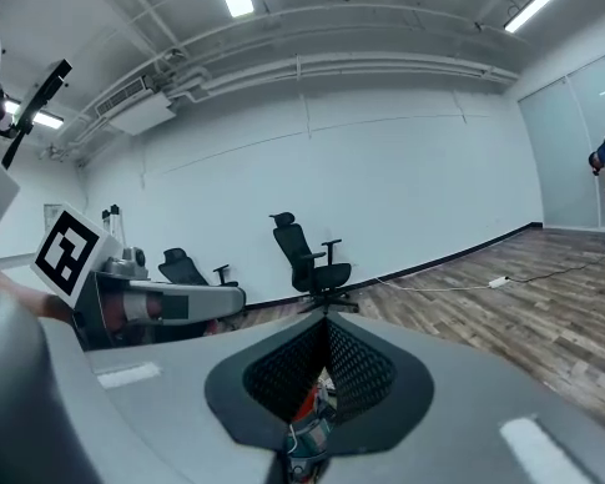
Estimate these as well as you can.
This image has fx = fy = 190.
- Please tell me the depth of pixel (167, 273) as seen from the camera. (Unit: meters) Leave out the unit.
= 2.12
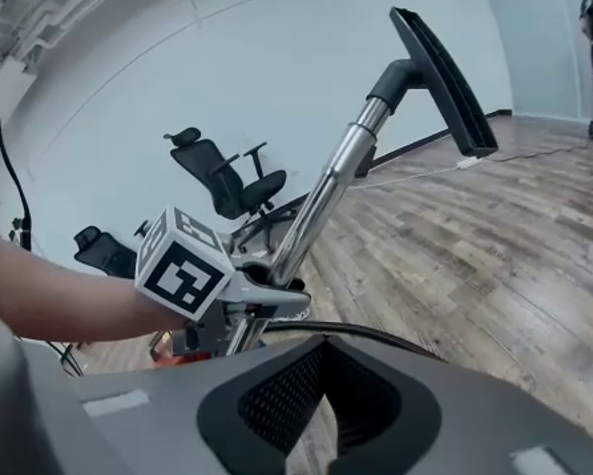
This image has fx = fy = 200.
- Please tell me the depth of pixel (265, 228) as seen from the camera. (Unit: meters) Leave out the unit.
= 1.73
